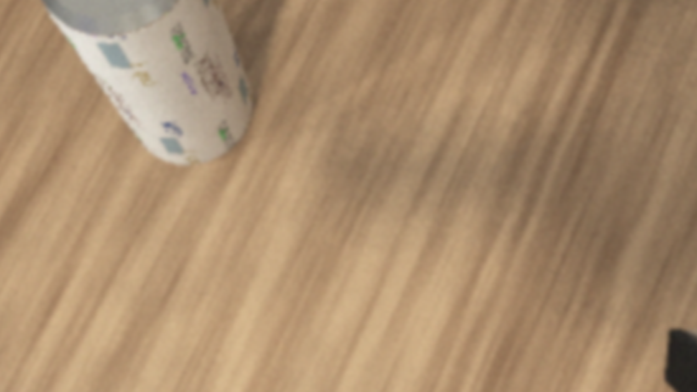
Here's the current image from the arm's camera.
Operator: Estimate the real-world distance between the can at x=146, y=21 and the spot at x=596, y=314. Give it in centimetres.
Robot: 21.1 cm.
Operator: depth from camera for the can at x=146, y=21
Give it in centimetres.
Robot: 32.3 cm.
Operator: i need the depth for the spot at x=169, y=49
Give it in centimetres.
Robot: 34.3 cm.
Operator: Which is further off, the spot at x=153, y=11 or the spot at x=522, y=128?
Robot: The spot at x=522, y=128.
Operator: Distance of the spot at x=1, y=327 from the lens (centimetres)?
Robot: 43.1 cm.
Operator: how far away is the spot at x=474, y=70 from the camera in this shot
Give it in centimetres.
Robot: 45.3 cm.
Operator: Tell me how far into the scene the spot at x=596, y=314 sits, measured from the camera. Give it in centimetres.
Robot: 42.0 cm.
